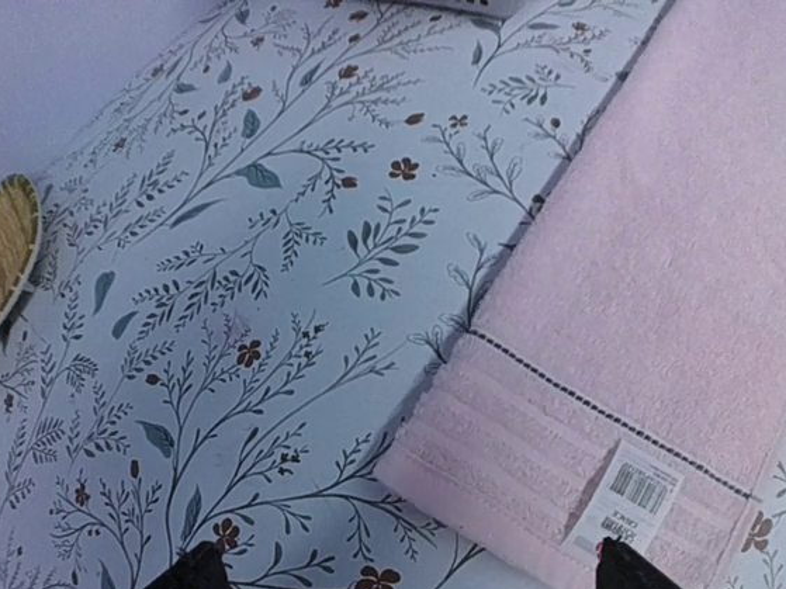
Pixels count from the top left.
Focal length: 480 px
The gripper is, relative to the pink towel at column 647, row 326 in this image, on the left.
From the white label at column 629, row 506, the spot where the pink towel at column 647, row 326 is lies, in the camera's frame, 1 centimetre right, 7 centimetres up and 2 centimetres forward.
